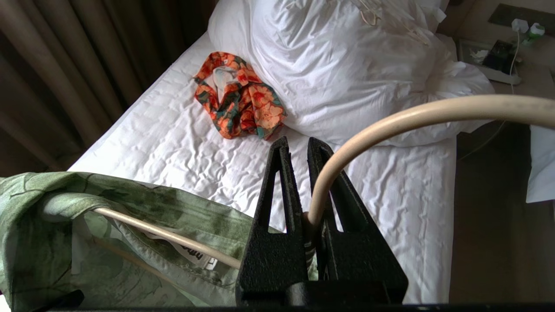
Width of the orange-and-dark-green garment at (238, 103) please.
23.5 centimeters
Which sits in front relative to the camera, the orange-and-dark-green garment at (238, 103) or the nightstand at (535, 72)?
The orange-and-dark-green garment
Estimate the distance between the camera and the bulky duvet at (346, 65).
86.0 centimeters
